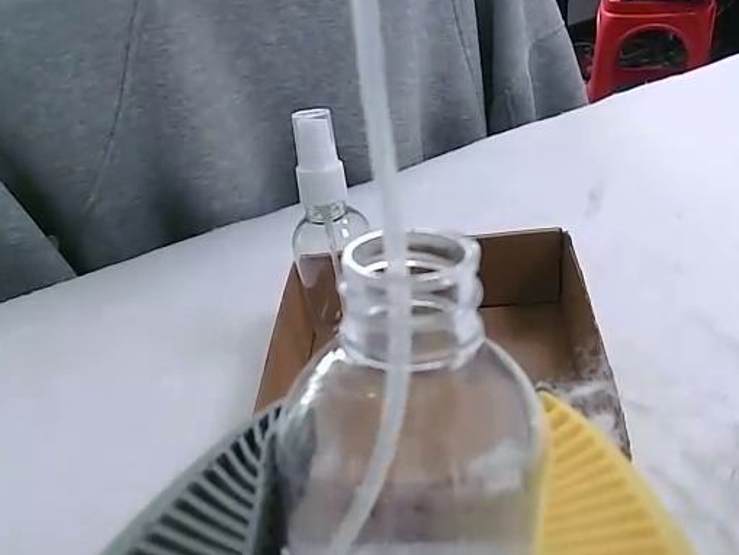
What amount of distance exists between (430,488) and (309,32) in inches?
16.67

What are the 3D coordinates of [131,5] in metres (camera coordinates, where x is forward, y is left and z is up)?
(0.427, 0.153, 0.175)

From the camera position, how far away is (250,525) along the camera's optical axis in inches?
4.40

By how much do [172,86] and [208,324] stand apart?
17.5 cm

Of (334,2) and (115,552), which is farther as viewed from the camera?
(334,2)

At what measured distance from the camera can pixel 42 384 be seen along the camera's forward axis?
1.309 ft

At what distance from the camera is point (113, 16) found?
1.407 ft

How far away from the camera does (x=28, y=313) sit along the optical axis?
1.497 feet

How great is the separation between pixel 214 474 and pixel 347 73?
432 mm

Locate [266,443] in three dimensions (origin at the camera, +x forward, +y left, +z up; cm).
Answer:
(12.9, 2.0, -3.3)

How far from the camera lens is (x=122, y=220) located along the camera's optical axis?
52.6cm

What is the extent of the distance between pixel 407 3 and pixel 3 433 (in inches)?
15.70

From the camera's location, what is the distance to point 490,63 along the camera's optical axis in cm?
57.4

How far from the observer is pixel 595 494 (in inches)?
4.60

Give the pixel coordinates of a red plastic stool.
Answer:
(649, 22)

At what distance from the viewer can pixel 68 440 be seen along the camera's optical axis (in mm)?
361

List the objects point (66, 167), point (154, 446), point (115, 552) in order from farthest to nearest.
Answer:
point (66, 167) → point (154, 446) → point (115, 552)

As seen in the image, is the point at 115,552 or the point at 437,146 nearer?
the point at 115,552
